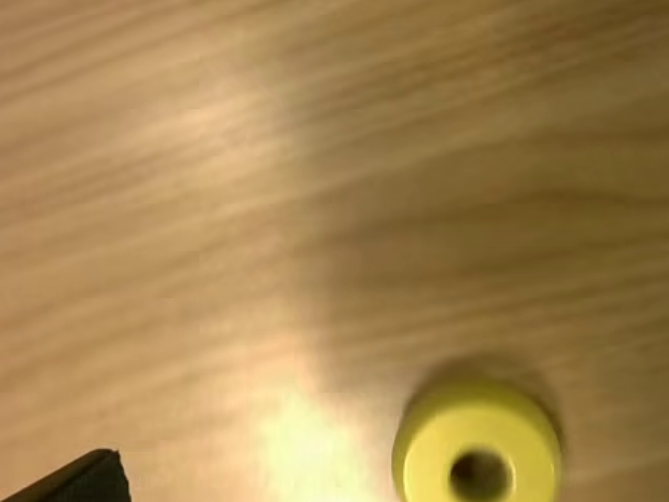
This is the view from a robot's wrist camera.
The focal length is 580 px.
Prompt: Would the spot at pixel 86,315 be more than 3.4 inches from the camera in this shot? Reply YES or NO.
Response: YES.

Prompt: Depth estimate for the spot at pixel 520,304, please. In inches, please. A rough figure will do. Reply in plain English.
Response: From where the picture was taken, the spot at pixel 520,304 is about 7 inches away.

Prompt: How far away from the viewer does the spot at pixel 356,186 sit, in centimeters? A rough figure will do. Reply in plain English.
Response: From the viewpoint of this photo, the spot at pixel 356,186 is 18 centimeters away.

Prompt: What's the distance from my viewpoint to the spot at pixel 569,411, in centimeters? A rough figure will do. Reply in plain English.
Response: The distance from the camera to the spot at pixel 569,411 is 17 centimeters.

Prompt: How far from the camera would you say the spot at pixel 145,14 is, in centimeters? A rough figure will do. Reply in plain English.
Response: The spot at pixel 145,14 sits 19 centimeters from the camera.

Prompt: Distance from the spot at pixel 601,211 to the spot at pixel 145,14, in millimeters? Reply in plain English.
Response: A string stretched from the spot at pixel 145,14 to the spot at pixel 601,211 would measure 151 millimeters.

